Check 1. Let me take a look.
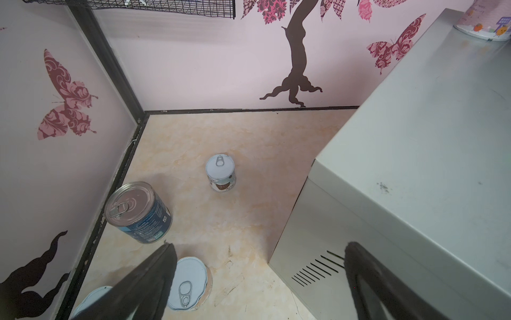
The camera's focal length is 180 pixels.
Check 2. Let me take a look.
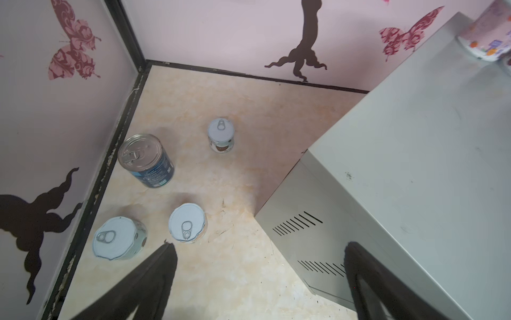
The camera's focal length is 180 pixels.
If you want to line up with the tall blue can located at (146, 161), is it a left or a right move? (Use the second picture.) From what I can see, left.
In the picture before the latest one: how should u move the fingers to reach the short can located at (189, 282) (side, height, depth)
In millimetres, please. 117 mm to the left, 241 mm down and 122 mm forward to get there.
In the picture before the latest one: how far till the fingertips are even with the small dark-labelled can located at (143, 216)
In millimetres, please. Roughly 185 mm ahead of the tips.
